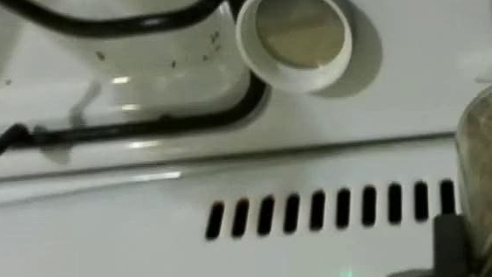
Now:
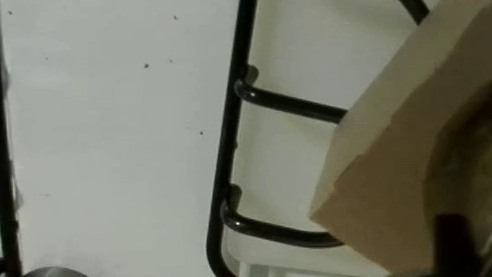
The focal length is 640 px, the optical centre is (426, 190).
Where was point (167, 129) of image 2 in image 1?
out of view
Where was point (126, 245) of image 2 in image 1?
out of view
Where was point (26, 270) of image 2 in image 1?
out of view
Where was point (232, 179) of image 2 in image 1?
out of view
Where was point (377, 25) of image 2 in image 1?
out of view
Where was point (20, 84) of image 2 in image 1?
out of view
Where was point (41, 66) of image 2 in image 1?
out of view
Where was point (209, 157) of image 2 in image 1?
out of view
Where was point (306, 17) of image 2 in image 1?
out of view
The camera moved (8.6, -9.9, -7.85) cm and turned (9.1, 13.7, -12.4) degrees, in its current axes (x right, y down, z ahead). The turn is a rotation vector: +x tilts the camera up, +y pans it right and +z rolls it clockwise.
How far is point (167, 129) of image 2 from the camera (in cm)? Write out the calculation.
Match in image 1: out of view, so can't triangulate
Depth by eye ≈ 29.3 cm
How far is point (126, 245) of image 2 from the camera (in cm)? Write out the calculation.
Match in image 1: out of view, so can't triangulate
Depth by eye ≈ 31.8 cm
